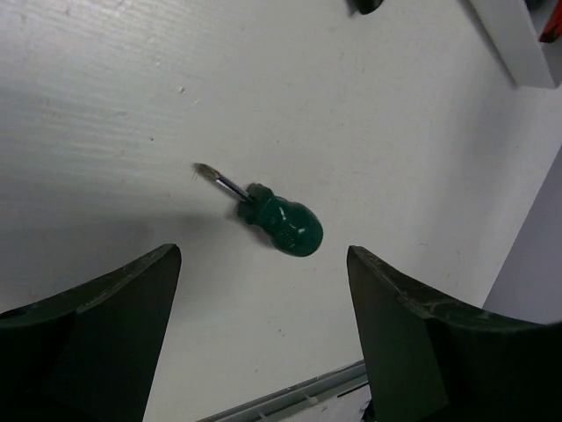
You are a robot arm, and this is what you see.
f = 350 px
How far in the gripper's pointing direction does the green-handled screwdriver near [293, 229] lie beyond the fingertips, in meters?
0.048 m
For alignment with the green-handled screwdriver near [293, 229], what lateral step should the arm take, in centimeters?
1.7 cm right
